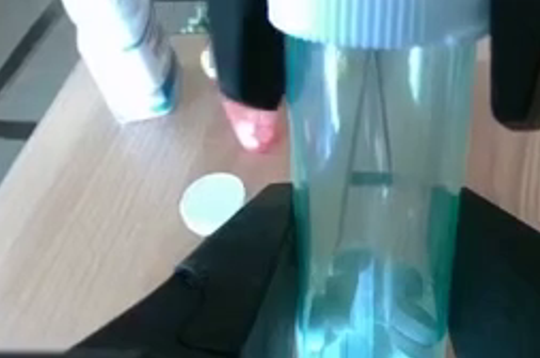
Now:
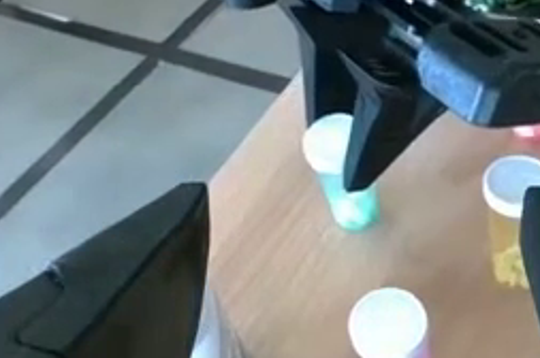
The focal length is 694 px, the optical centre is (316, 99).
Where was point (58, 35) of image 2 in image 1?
out of view
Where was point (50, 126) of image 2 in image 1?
out of view
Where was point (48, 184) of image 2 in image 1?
out of view
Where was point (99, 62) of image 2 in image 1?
out of view
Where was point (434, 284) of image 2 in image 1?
hidden
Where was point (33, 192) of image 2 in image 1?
out of view
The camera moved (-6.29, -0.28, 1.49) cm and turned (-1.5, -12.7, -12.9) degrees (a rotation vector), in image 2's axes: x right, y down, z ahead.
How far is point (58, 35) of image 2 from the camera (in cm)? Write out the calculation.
Match in image 1: out of view, so can't triangulate
Depth ≈ 244.3 cm
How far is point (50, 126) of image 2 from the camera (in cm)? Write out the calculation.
Match in image 1: out of view, so can't triangulate
Depth ≈ 204.8 cm
